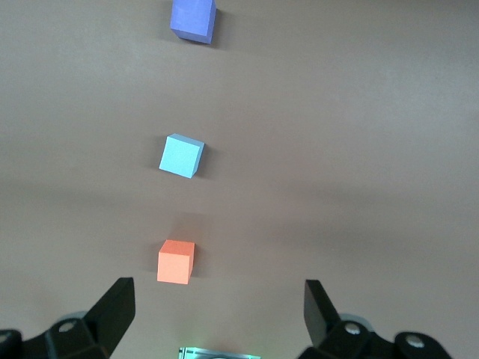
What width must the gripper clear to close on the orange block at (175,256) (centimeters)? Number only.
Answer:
6.5
